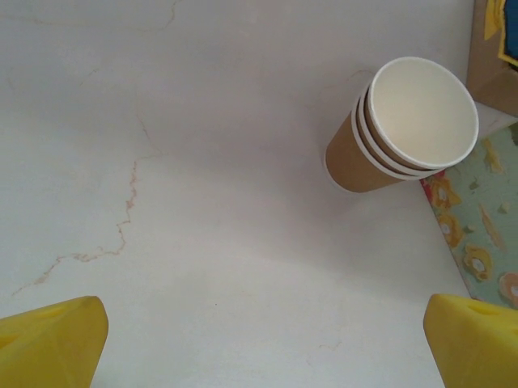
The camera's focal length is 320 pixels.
1. How far off is the box at 491,77 from the hand's fingertips, in inches? Number only.
16.4
